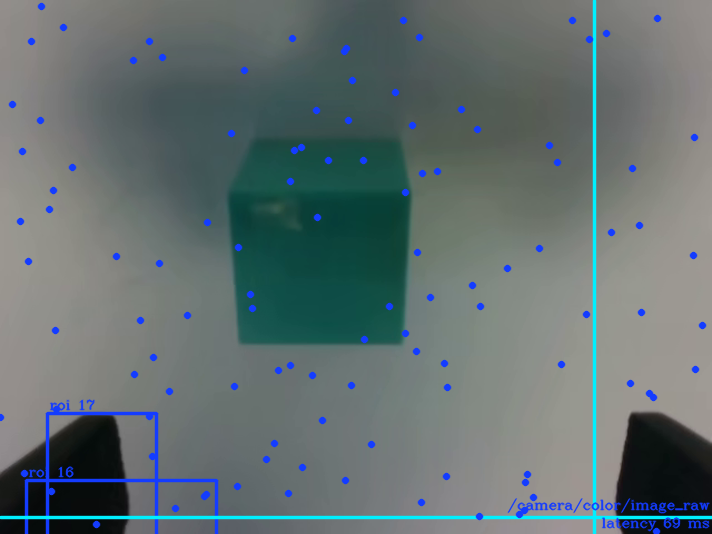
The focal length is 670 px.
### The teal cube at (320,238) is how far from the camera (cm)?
13.6 cm

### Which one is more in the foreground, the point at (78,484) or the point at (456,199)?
the point at (78,484)

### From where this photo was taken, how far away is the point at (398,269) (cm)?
14.0 cm

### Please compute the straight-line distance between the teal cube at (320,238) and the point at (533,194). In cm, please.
5.3 cm

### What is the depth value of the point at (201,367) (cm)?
16.9 cm

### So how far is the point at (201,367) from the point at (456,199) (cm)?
7.5 cm

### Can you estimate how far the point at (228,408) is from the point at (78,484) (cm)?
7.5 cm

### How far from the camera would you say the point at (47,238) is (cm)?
15.6 cm

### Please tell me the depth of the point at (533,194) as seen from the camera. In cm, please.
15.6 cm

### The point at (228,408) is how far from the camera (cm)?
17.4 cm

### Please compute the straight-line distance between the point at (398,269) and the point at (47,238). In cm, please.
8.1 cm

